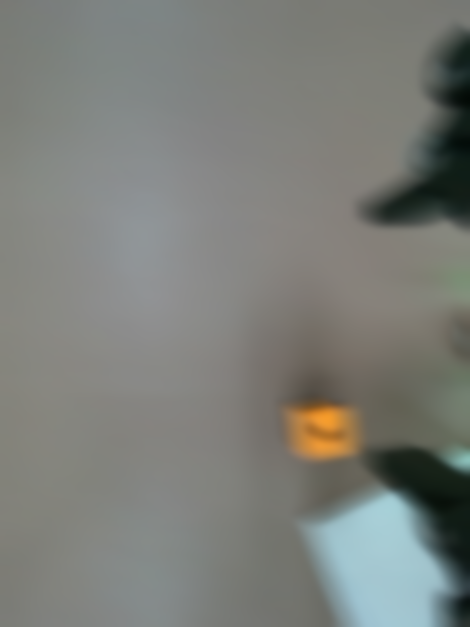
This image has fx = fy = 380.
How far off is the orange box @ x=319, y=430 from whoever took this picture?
23.8 inches
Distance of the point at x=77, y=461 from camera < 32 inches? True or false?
true
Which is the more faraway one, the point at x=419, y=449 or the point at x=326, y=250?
the point at x=326, y=250
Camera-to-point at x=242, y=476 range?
25.2 inches
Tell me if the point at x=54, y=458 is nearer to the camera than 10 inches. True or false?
false
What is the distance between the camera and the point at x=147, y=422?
24.4 inches
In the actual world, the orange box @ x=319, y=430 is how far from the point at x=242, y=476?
6.2 inches
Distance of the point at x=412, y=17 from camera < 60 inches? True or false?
true
